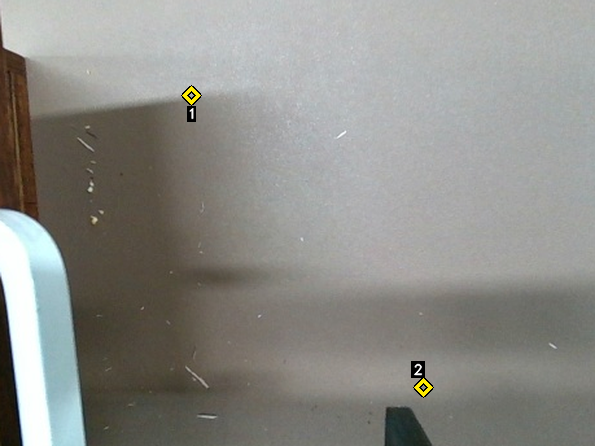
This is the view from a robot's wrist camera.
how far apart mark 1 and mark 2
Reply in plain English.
Straight-line distance, mark 1 to mark 2: 19.2 centimeters.

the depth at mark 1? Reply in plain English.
Looking through the camera, mark 1 is about 26.4 centimeters away.

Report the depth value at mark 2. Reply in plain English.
Mark 2 has a depth from the camera of 25.4 centimeters.

